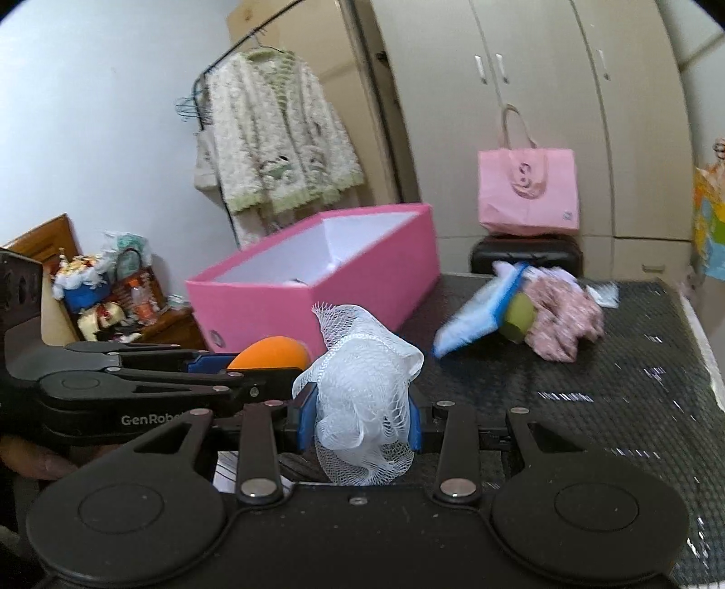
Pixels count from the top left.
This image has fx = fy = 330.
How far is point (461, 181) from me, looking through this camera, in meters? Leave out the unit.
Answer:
1.073
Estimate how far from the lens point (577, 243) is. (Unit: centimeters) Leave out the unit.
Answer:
96.3
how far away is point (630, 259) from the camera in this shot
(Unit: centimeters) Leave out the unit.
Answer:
87.9
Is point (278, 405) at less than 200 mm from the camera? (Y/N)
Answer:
Y.
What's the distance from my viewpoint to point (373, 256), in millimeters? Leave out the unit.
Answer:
331
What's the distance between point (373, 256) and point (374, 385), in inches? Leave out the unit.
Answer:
8.8
